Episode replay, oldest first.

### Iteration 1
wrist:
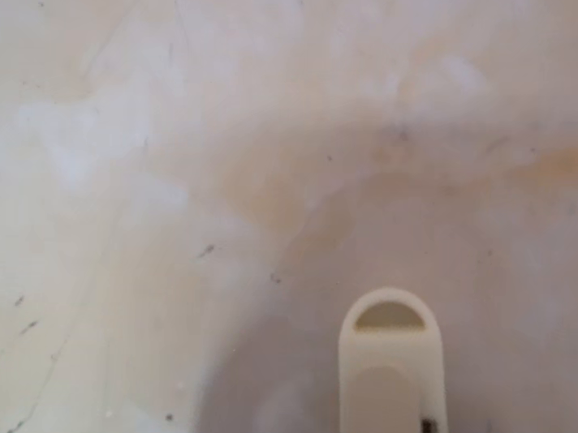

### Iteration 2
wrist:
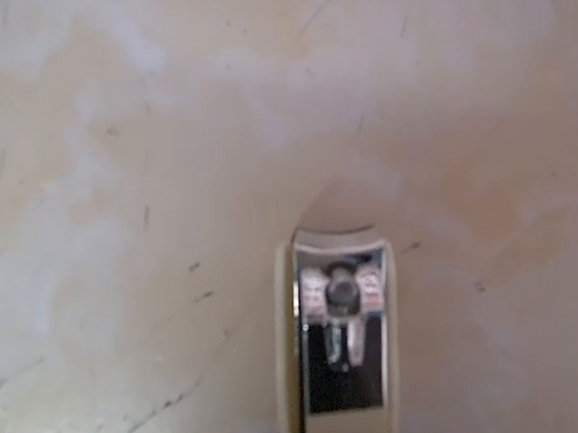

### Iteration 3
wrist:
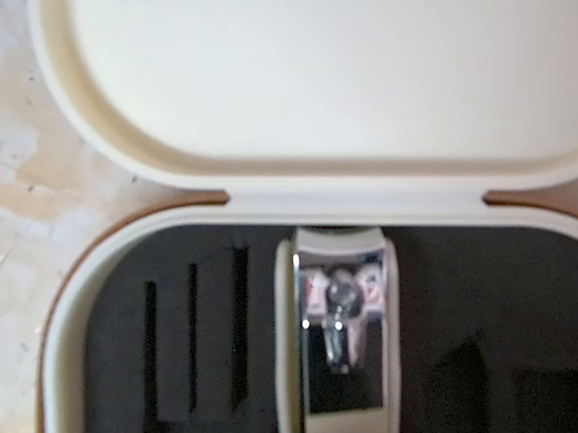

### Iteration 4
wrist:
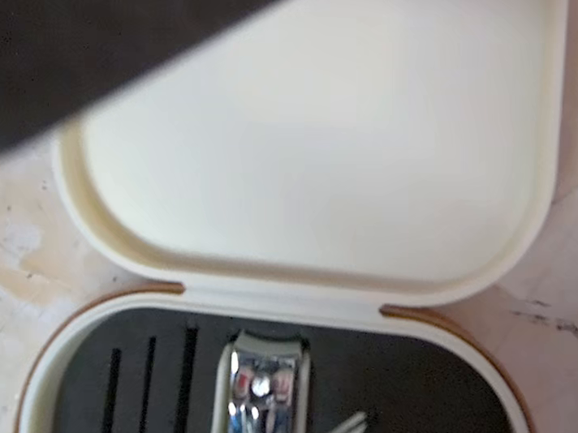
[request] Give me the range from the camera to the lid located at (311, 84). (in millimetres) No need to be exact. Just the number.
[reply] 130
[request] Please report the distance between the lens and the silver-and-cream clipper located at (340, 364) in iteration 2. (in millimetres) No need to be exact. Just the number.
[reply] 95
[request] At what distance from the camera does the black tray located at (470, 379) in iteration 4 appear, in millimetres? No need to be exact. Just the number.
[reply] 117
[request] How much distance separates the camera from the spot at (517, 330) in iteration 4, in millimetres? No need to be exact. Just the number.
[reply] 125
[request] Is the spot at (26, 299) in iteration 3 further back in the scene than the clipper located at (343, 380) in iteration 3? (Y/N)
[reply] Y
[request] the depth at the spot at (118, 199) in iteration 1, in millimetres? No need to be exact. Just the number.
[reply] 114
